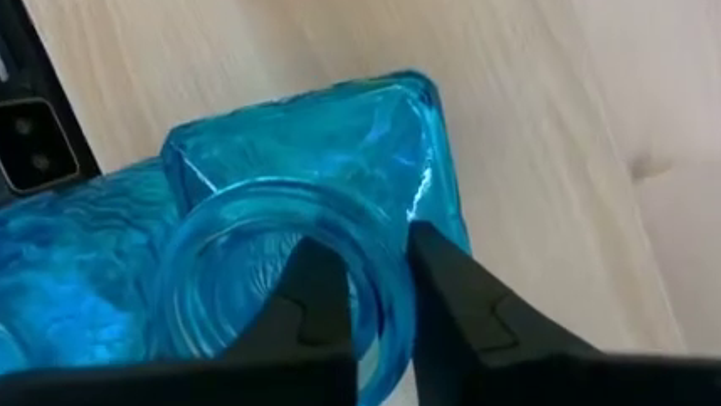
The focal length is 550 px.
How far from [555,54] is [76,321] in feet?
0.577

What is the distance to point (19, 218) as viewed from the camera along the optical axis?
0.146 meters

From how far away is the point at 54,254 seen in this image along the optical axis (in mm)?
139

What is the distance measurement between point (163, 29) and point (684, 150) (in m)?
0.227

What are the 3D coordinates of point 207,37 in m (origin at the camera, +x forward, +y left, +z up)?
(0.209, 0.061, 0.066)

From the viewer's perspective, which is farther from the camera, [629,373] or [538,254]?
[538,254]

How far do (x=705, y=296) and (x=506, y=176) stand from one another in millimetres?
125

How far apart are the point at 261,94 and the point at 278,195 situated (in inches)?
4.67

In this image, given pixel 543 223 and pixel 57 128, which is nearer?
pixel 543 223

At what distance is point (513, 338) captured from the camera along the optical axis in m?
0.068

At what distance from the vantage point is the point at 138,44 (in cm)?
21.2

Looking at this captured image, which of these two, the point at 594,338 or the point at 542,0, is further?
the point at 594,338

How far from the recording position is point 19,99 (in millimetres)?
243

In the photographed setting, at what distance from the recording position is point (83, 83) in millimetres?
218

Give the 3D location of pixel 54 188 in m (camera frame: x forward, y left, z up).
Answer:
(0.247, 0.144, 0.007)

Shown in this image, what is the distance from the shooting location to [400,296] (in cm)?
10.1

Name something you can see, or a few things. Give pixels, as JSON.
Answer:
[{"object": "squarish teal vase", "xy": [289, 183]}]

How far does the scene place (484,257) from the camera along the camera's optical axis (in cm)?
22.2
